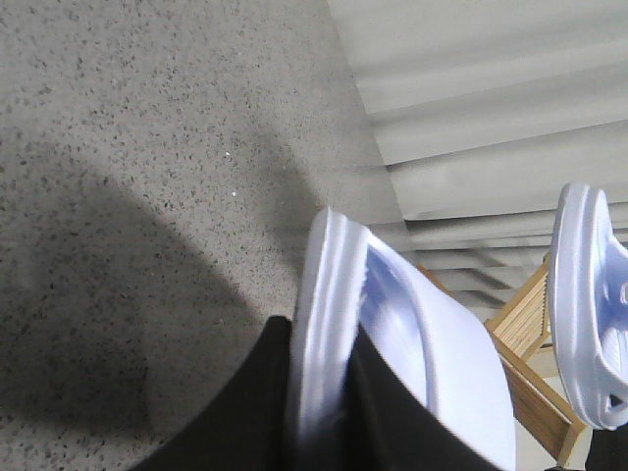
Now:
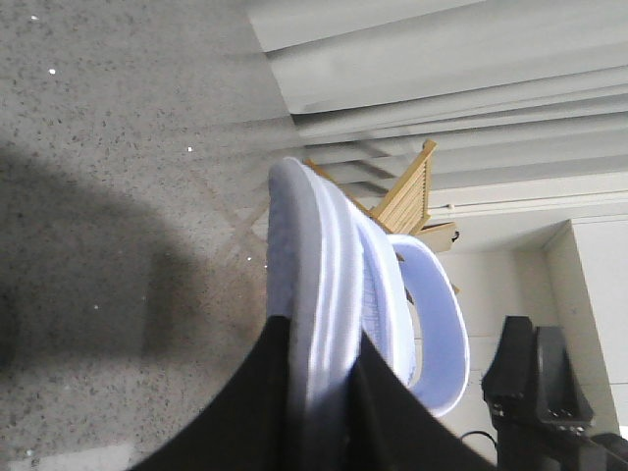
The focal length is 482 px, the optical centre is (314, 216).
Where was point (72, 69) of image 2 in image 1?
[243, 190]
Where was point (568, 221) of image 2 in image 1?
out of view
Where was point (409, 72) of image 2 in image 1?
[530, 186]
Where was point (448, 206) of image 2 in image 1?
hidden
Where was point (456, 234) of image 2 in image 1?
hidden
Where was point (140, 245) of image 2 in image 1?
hidden
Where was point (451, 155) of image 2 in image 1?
hidden
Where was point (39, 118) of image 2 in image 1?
[218, 231]
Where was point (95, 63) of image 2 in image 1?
[260, 184]
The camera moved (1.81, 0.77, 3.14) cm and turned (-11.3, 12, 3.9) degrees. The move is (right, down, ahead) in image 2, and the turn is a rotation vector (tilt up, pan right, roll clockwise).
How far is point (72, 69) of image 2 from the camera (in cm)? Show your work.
In image 1: (243, 190)
Lens distortion: small
Corrected for the turn = (243, 190) rotated by (11.3, -12, -3.9) degrees = (125, 97)
Disparity in x = 125 - 72 = 53 px
Pixels from centre = 125 - 314 = -189 px
Depth = (focal length × move right - pixels from centre × move ahead) / disparity = (482 × 1.81 - (-189) × 3.14) / 53 = (872.42 - (-593.46)) / 53 = 1465.88 / 53 = 27.7 cm
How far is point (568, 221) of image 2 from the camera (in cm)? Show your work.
In image 1: out of view, so can't triangulate
Depth ≈ 160.4 cm
